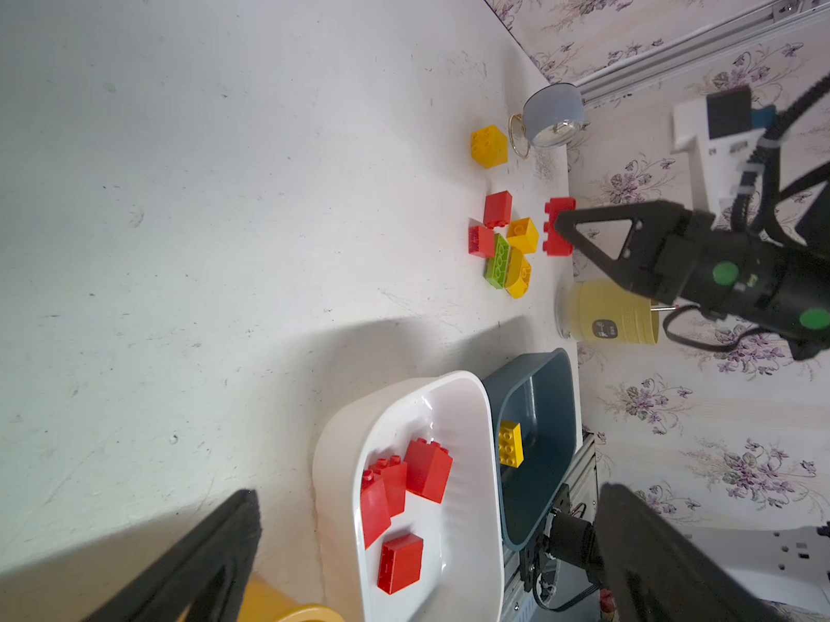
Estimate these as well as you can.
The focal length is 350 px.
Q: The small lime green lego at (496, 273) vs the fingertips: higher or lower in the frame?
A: higher
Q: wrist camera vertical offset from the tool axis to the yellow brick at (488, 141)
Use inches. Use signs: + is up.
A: 2.6
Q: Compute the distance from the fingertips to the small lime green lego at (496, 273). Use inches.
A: 15.4
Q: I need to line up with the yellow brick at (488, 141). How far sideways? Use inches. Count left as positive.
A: -3.1
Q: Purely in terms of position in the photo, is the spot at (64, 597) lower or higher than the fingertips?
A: lower
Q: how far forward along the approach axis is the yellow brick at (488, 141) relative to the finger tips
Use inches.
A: 16.6
